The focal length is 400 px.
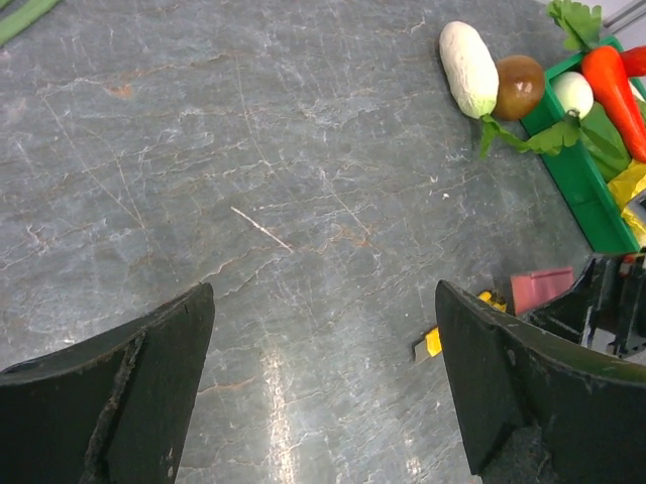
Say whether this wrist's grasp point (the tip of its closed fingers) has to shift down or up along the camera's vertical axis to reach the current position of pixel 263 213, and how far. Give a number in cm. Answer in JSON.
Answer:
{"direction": "up", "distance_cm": 4.7}

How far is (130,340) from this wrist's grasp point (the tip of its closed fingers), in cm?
7.3

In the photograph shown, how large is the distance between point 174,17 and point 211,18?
3.6 cm

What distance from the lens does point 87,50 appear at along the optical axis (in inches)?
12.91

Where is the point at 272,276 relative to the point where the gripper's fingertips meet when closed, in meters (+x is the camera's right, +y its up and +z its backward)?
(-0.049, -0.011, -0.208)

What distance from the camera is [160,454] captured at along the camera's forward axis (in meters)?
0.102

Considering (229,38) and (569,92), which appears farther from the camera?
(569,92)

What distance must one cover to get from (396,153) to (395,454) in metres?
0.313

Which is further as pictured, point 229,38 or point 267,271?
point 229,38

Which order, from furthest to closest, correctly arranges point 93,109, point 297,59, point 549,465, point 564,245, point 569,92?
point 564,245, point 569,92, point 297,59, point 93,109, point 549,465

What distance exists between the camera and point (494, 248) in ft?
1.605

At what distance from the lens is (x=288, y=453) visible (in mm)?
332

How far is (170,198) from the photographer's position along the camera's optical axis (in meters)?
0.333

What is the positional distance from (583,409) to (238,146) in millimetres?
351

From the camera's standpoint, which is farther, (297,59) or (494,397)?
(297,59)

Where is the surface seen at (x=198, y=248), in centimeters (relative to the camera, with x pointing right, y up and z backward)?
(-11.1, -0.5, -33.5)

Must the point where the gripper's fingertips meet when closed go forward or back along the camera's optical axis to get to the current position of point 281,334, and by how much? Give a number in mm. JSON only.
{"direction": "forward", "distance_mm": 201}

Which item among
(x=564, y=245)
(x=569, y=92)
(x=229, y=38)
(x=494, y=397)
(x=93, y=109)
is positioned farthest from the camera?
(x=564, y=245)

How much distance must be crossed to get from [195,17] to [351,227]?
0.254 metres

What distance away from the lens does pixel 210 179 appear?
351 mm

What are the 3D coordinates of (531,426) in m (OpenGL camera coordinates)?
(0.041, -0.038, -0.080)

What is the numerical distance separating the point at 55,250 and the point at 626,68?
707 millimetres

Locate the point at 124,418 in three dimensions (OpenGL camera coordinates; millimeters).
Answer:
(-44, -38, -83)

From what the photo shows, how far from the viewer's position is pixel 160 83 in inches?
13.78

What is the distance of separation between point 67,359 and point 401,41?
518 mm

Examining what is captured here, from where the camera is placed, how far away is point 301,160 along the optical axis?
0.396m

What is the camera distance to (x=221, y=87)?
1.228 ft
